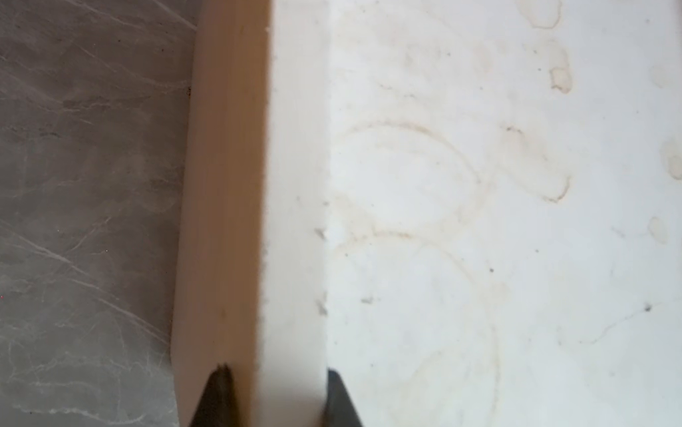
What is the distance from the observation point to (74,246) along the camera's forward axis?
31.0cm

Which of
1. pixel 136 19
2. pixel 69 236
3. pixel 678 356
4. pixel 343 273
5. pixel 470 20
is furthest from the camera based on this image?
pixel 136 19

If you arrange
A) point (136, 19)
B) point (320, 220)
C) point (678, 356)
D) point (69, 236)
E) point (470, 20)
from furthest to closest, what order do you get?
point (136, 19), point (69, 236), point (678, 356), point (470, 20), point (320, 220)

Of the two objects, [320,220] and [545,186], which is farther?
[545,186]

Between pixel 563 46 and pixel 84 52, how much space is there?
12.74 inches

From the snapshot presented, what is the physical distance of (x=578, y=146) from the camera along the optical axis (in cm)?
15.6

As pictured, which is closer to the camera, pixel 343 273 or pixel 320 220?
pixel 320 220

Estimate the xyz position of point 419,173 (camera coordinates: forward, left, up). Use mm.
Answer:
(132, -22, 12)

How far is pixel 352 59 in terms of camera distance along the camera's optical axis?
12.6 cm

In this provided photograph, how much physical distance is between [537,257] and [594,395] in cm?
4.0

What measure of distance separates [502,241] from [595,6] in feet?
0.300

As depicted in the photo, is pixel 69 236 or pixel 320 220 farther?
pixel 69 236

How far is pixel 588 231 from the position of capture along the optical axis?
155 mm

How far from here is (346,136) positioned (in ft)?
0.408

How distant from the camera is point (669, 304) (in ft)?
0.542

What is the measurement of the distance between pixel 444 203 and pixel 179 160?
0.854 feet

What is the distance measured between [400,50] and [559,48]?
0.062m

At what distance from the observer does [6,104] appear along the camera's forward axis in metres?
0.294

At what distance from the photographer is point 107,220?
1.045 ft

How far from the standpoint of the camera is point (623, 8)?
0.559 ft

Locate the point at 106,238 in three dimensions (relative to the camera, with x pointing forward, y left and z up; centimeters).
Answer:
(31.8, 17.5, -1.7)

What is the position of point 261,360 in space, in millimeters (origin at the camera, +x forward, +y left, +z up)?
(79, 14, -23)

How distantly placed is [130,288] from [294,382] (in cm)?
28.6
